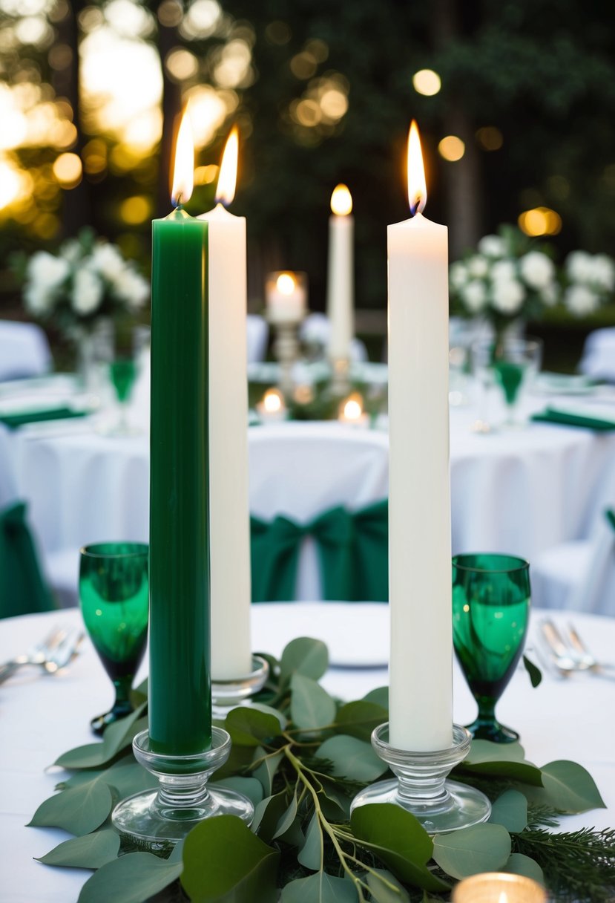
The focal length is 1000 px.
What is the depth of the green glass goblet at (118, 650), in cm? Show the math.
Edge pixels: (101, 542), (101, 733)
True size ≈ 19.4 cm
Apparent size = 733 - 542 = 191 px
Depth = focal length × true size / apparent size = 1000 × 19.4 / 191 = 101.6 cm
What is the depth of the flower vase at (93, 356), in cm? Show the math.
Edge pixels: (95, 323), (95, 394)
True size ≈ 23.5 cm
Apparent size = 394 - 323 = 71 px
Depth = focal length × true size / apparent size = 1000 × 23.5 / 71 = 331.0 cm
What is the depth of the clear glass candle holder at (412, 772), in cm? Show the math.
Edge pixels: (350, 806), (491, 806)
True size ≈ 10.5 cm
Apparent size = 491 - 350 = 141 px
Depth = focal length × true size / apparent size = 1000 × 10.5 / 141 = 74.5 cm
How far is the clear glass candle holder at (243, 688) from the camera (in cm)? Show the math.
Edge pixels: (211, 703), (268, 669)
True size ≈ 5.9 cm
Apparent size = √((268 - 211)² + (703 - 669)²) = 66 px
Depth = focal length × true size / apparent size = 1000 × 5.9 / 66 = 89.4 cm
